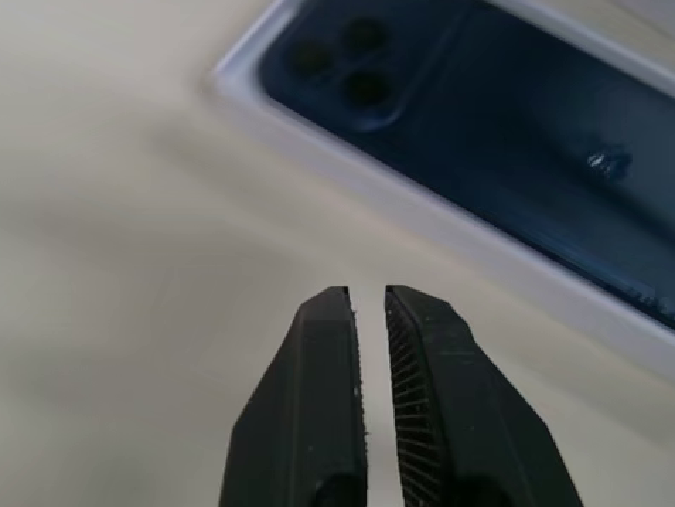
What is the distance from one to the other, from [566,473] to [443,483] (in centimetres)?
1.4

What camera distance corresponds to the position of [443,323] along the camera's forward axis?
78 millimetres

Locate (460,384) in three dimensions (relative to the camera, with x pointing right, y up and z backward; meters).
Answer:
(0.015, -0.016, -0.067)

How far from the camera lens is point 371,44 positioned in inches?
6.68

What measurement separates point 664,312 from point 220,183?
0.123 meters

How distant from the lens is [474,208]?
147 mm

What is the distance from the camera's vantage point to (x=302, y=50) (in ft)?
0.543

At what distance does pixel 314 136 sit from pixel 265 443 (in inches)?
4.22

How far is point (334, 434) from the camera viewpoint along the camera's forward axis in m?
0.061

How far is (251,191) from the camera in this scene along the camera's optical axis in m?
0.160

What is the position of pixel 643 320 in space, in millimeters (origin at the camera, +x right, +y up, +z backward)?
(78, -17, -144)

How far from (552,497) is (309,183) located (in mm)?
118

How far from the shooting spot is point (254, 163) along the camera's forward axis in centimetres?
16.4

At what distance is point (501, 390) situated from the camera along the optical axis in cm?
6.7

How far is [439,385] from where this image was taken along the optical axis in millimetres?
67

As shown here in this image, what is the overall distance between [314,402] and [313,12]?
14.1 centimetres

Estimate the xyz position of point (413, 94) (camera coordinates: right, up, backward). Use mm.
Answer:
(22, 46, -161)
